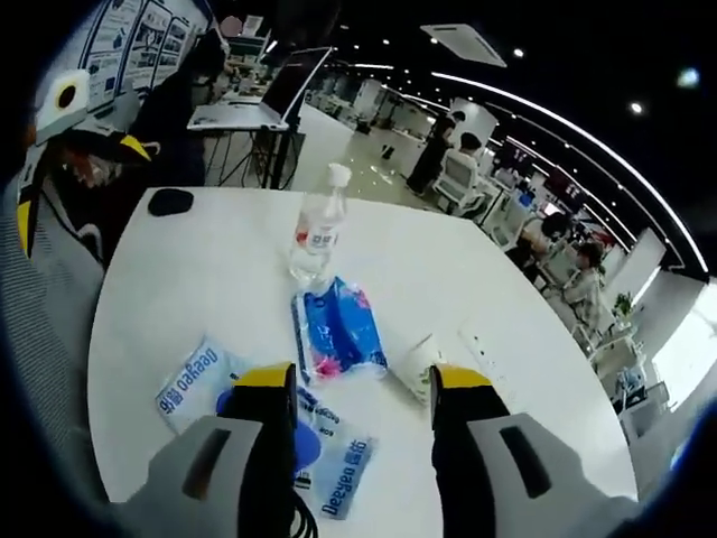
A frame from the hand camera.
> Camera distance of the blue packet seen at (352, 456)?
179 mm
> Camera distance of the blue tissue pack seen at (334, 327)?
286 mm
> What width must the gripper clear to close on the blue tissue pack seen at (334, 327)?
104 mm
